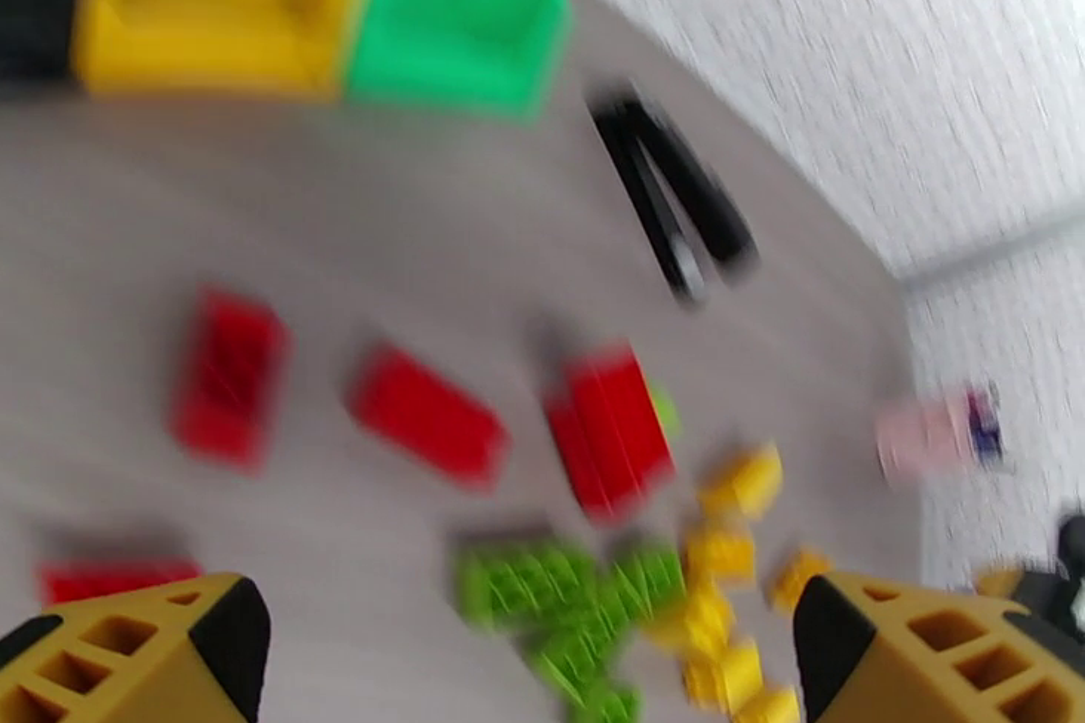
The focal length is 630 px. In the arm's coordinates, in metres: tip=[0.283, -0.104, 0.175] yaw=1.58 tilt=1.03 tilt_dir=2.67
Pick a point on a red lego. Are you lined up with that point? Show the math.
Red lego: pixel (403, 402)
Spot straight below the gripper: (244, 586)
Error right in the picture ~ 0.056 m
Error up in the picture ~ 0.082 m
Picture right, in the arm's axes = (cos(yaw), sin(yaw)) = (cos(1.58), sin(1.58)) = (-0.009, 1.000)
Picture up, in the arm's axes = (-sin(yaw), cos(yaw)) = (-1.000, -0.009)
Move = error right * picture right + error up * picture up = 0.056 * (-0.009, 1.000) + 0.082 * (-1.000, -0.009) = (-0.083, 0.055) m
Target = tip + move = (0.283, -0.104) + (-0.083, 0.055) = (0.200, -0.049) m
Distance to move = sqrt((-0.083)**2 + 0.055**2) = 0.100 m
Lined up (within 0.02 m)? 0.100 >= 0.02, so no
